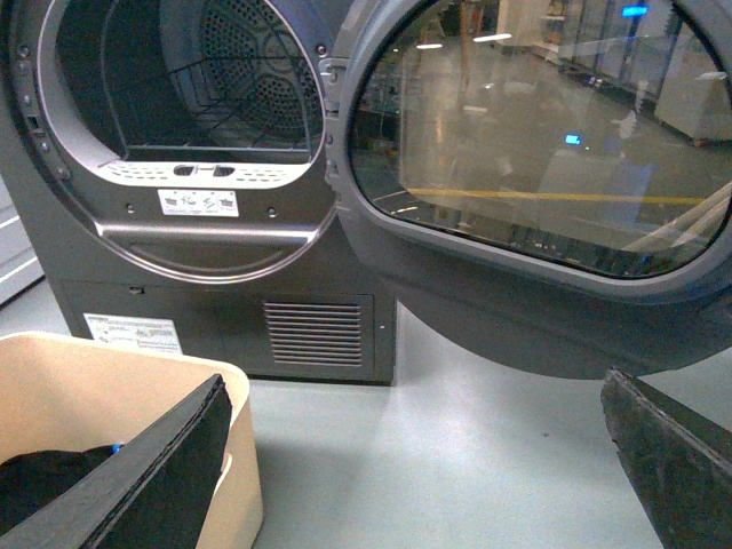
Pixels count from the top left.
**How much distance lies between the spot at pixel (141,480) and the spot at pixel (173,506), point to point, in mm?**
12 mm

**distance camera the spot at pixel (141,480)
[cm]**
6.9 cm

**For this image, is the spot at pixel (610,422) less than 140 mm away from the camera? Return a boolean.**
true

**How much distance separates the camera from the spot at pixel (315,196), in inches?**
25.2 in

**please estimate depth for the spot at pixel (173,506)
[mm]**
77 mm

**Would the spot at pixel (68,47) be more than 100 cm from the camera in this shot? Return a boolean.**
false

